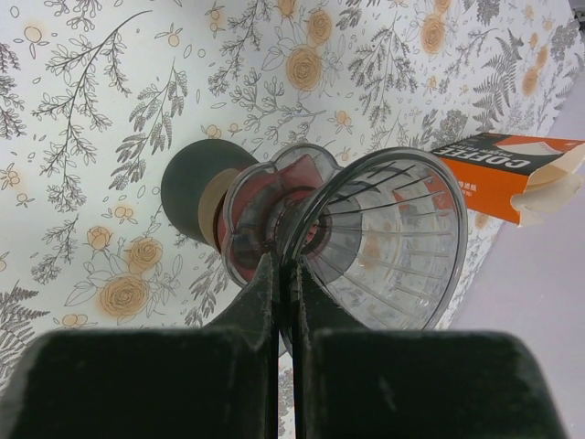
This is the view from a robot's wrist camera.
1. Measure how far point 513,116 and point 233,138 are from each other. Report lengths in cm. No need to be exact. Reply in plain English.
Measured in 3D, the distance from point 513,116 to point 233,138 is 46 cm.
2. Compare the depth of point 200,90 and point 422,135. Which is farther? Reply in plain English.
Seen from the camera, of point 200,90 and point 422,135 the further one is point 422,135.
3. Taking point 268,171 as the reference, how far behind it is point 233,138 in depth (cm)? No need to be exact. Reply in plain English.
From the viewpoint, point 233,138 is farther than point 268,171 by approximately 12 cm.
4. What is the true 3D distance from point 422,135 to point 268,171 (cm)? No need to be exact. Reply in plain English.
The distance from point 422,135 to point 268,171 is 32 cm.
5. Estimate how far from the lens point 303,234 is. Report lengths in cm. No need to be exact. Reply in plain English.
The camera sees point 303,234 at a depth of 13 cm.
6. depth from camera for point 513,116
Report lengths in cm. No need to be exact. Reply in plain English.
The distance between the camera and point 513,116 comes out to 54 cm.
